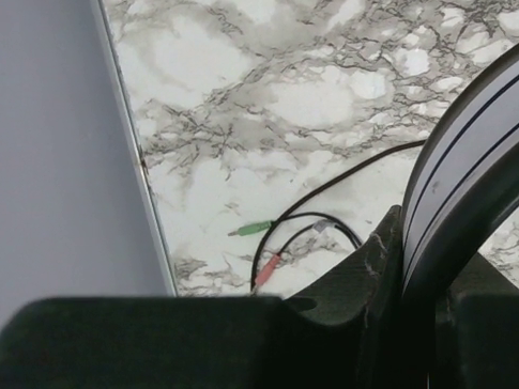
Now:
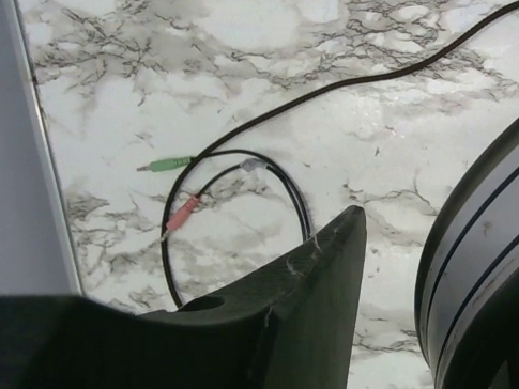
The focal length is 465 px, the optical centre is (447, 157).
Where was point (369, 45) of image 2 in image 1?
[414, 114]
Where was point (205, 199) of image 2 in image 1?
[285, 256]
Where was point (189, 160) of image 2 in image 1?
[270, 224]
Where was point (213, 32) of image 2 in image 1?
[282, 114]
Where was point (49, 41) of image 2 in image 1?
[154, 132]
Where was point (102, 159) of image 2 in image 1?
[199, 227]
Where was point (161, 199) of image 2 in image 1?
[248, 258]
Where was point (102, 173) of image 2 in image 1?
[200, 239]
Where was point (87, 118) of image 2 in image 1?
[185, 193]
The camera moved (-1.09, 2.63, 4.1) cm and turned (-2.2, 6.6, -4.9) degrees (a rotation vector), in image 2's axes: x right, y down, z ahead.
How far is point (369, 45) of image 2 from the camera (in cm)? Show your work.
In image 1: (414, 114)
Lens distortion: small
Without the rotation = (414, 114) rotated by (2.2, -6.6, 4.9) degrees = (364, 90)
Shift in y = 90 - 45 = 45 px
Pixels from centre = 90 - 157 = -67 px
Depth = (focal length * move down - pixels from centre * move ahead) / shift = (465 * 2.63 - (-67) * 4.1) / 45 = (1222.95 - (-274.7)) / 45 = 1497.65 / 45 = 33.3 cm
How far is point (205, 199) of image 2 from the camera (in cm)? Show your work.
In image 1: (285, 256)
Lens distortion: small
Without the rotation = (285, 256) rotated by (2.2, -6.6, 4.9) degrees = (216, 225)
Shift in y = 225 - 199 = 26 px
Pixels from centre = 225 - 157 = 68 px
Depth = (focal length * move down - pixels from centre * move ahead) / shift = (465 * 2.63 - 68 * 4.1) / 26 = (1222.95 - 278.8) / 26 = 944.15 / 26 = 36.3 cm
